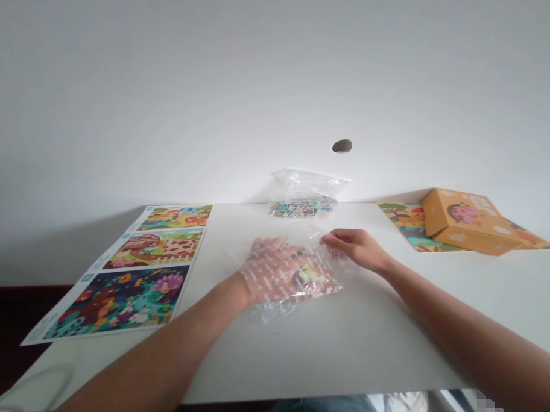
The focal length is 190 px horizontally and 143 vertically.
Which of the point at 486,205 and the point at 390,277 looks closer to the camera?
the point at 390,277

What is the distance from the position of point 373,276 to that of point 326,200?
0.855 feet

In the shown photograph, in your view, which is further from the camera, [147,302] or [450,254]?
[450,254]

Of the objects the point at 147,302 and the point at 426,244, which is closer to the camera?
the point at 147,302

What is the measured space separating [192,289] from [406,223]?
1.613 feet

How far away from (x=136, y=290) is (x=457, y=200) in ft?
2.327

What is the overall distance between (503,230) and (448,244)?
0.099m

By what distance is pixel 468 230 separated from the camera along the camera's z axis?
0.334 m

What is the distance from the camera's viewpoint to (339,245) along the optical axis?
0.963 feet

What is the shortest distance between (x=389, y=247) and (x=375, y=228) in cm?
6.9

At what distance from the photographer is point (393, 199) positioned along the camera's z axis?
530 mm

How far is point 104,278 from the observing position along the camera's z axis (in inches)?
13.65

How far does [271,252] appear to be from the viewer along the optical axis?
0.298m

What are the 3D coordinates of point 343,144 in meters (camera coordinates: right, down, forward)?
(0.158, -0.186, 0.417)

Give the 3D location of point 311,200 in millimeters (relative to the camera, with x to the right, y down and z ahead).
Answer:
(100, -19, 498)

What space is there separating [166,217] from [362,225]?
19.32 inches

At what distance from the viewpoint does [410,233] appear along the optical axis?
409mm

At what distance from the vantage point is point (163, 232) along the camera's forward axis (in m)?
0.446

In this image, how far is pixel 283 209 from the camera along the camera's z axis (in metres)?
0.481

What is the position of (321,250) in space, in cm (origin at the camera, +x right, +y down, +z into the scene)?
(7.9, 10.0, 31.0)

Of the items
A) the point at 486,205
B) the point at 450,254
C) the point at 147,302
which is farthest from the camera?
the point at 486,205

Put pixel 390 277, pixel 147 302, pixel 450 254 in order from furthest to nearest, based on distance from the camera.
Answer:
1. pixel 450 254
2. pixel 147 302
3. pixel 390 277

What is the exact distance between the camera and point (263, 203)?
543mm
